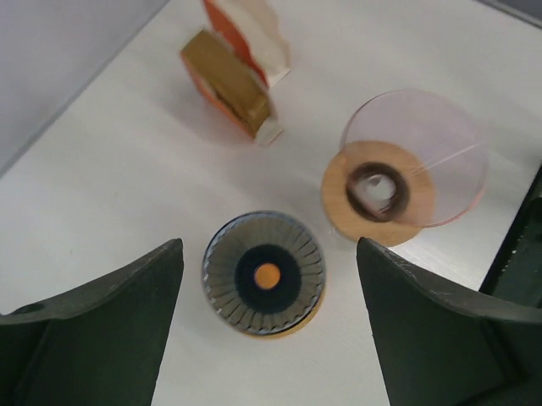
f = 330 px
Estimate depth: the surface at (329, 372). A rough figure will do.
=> Around 44 cm.
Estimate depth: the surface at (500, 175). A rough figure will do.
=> Around 51 cm.
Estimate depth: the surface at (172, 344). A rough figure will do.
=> Around 45 cm.
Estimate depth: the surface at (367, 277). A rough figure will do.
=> Around 13 cm.
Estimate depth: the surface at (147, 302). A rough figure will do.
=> Around 11 cm.
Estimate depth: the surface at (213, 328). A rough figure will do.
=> Around 46 cm.
